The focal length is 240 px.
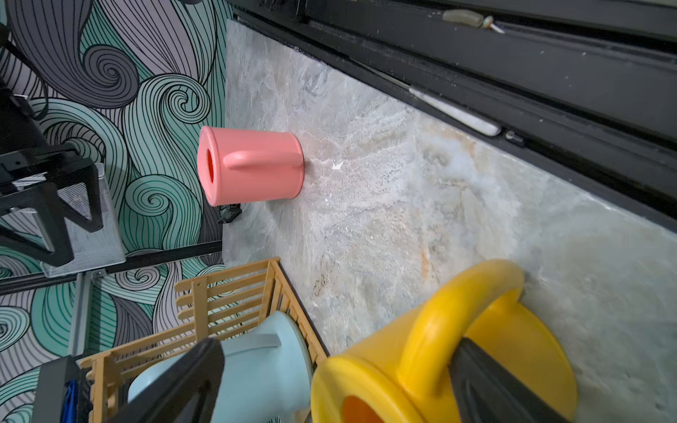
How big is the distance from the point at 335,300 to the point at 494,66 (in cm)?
27.4

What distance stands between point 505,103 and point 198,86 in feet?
2.342

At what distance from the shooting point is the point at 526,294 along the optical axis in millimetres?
146

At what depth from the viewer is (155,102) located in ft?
1.972

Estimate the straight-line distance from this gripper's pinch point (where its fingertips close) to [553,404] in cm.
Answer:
11.5

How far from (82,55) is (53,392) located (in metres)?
0.613

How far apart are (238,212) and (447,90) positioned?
569 millimetres

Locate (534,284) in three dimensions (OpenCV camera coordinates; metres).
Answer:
(0.120, 0.039, 0.142)

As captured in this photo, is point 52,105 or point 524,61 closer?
point 524,61

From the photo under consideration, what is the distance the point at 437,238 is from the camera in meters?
0.189

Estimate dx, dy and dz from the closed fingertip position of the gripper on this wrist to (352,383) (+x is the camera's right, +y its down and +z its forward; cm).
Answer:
(0.7, 1.6, 0.5)

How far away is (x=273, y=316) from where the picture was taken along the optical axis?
1.253 feet

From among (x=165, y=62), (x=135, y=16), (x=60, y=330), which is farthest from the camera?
(x=60, y=330)

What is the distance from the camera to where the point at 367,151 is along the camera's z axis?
0.784 ft

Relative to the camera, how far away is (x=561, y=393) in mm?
122

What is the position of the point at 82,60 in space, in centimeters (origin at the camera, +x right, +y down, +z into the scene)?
(-53.3, -30.7, 50.1)

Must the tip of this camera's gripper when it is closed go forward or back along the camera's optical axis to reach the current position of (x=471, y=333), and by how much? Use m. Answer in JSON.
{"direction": "forward", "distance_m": 0.018}

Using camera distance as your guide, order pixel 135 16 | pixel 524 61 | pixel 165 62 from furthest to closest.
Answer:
pixel 165 62
pixel 135 16
pixel 524 61

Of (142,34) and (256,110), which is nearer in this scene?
(256,110)

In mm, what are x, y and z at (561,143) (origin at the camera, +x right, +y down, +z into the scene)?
(119, -35, 124)

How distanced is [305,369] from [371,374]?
0.288m

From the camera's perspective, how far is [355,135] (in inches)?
9.86

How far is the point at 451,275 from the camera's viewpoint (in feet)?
0.602

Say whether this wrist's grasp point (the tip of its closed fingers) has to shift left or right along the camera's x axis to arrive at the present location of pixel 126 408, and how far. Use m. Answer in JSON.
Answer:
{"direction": "left", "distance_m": 0.054}

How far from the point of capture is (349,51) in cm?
24.5

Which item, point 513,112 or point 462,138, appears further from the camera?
point 462,138

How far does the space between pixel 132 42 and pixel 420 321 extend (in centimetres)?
75.6
